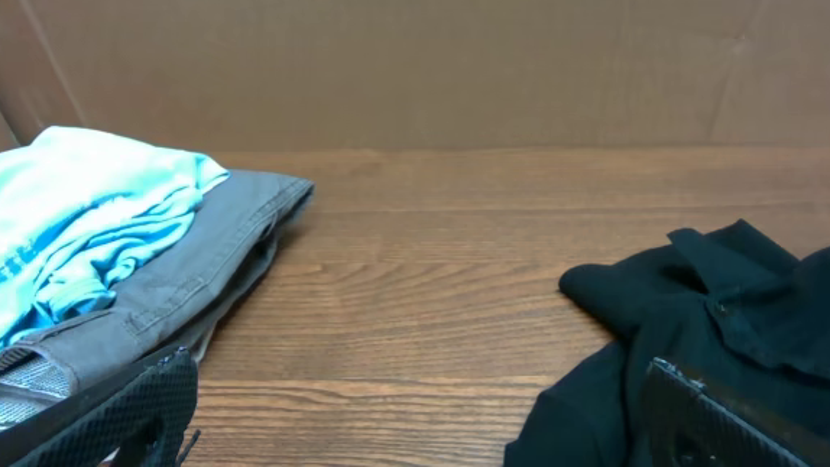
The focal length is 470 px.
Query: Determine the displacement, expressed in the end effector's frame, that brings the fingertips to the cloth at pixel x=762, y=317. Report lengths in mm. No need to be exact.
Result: Right by 233 millimetres, then down by 135 millimetres, then forward by 183 millimetres
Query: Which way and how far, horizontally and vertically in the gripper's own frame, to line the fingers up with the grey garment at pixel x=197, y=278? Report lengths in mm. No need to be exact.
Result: Left by 144 millimetres, then down by 99 millimetres
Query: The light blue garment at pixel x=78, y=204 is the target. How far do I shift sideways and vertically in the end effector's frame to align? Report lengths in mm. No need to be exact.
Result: Left by 227 millimetres, then down by 60 millimetres
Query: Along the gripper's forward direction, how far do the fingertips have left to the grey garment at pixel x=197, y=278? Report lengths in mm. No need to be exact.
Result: 178 millimetres
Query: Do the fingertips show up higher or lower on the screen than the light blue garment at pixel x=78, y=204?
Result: Lower
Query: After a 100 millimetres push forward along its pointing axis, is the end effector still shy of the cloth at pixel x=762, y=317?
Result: Yes
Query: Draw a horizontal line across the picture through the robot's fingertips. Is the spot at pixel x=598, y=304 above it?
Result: Yes
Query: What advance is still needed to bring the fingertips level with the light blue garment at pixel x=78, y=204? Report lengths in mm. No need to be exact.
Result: 205 millimetres
